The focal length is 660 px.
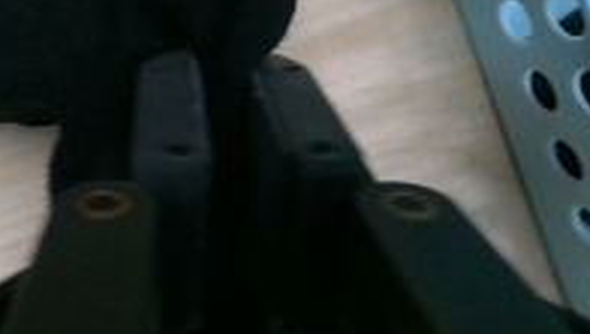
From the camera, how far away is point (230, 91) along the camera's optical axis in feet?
0.35

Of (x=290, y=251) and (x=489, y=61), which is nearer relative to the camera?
(x=290, y=251)

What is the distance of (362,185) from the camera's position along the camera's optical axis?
0.08 meters

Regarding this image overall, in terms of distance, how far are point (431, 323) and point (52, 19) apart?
0.245 ft

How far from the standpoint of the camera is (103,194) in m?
0.08

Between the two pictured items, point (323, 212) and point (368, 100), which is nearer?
point (323, 212)

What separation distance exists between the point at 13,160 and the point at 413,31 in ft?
0.32

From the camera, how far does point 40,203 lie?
0.14 m

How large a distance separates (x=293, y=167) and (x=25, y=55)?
0.05 meters

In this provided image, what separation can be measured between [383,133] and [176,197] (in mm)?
86

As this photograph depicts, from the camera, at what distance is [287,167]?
8.3cm

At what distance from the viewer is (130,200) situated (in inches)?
2.99

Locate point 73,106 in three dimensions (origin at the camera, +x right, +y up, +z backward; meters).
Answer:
(-0.039, 0.010, -0.110)

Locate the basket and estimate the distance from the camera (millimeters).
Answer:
(513, 4), 136 millimeters

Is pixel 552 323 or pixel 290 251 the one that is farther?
pixel 290 251

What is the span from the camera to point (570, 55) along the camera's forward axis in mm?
127

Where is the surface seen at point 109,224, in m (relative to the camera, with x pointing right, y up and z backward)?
(-0.021, -0.006, -0.071)

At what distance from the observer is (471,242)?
7.5 cm
